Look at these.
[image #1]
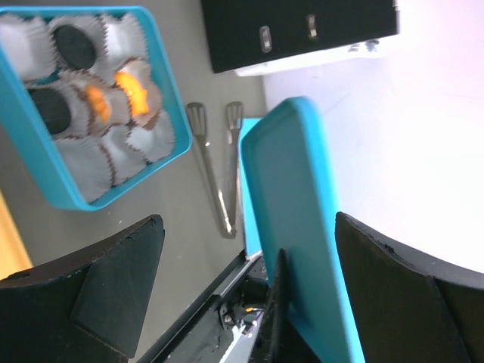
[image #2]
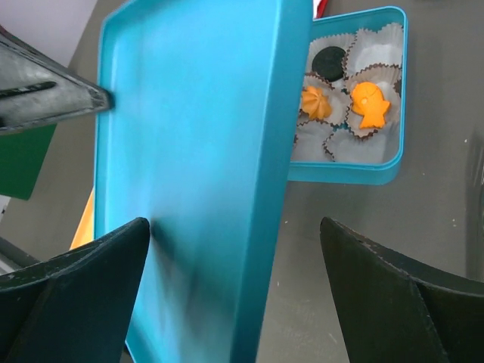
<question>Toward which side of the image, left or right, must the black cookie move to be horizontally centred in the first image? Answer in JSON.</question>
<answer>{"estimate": "right"}</answer>
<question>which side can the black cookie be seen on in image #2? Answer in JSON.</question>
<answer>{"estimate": "right"}</answer>
